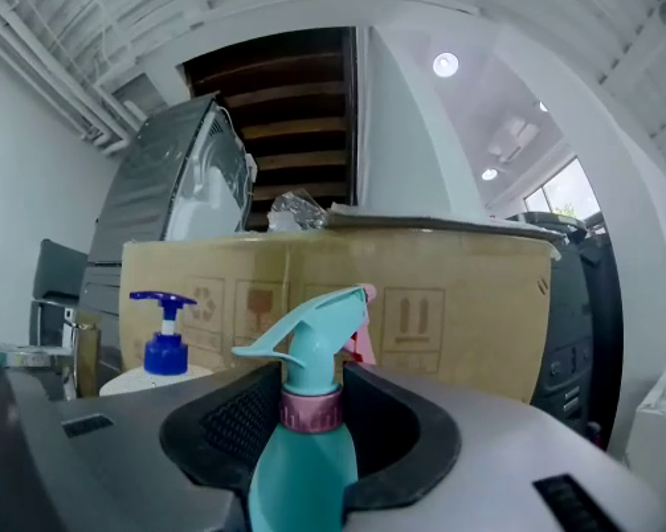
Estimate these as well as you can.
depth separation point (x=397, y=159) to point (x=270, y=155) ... 81.2 cm.
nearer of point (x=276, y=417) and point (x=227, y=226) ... Point (x=276, y=417).
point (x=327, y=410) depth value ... 8.8 cm.
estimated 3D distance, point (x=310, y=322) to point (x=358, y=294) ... 3.4 cm.
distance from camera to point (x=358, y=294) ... 11.6 cm.
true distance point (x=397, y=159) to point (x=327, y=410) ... 92.1 cm.
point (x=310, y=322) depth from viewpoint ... 9.7 cm.
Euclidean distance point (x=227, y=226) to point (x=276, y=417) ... 86.0 cm.
